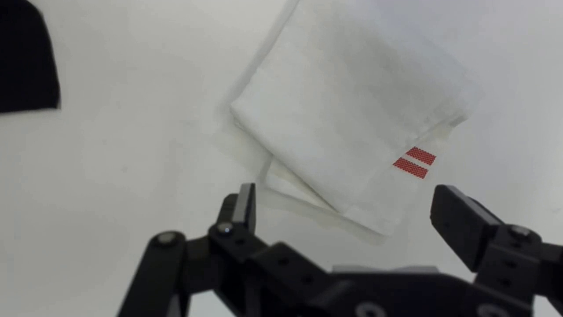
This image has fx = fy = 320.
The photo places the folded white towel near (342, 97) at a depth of 28 centimetres.
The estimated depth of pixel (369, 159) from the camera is 29 centimetres.
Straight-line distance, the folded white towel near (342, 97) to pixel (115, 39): 23 centimetres.
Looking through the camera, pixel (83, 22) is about 31 centimetres away.
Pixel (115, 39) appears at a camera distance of 31 centimetres.
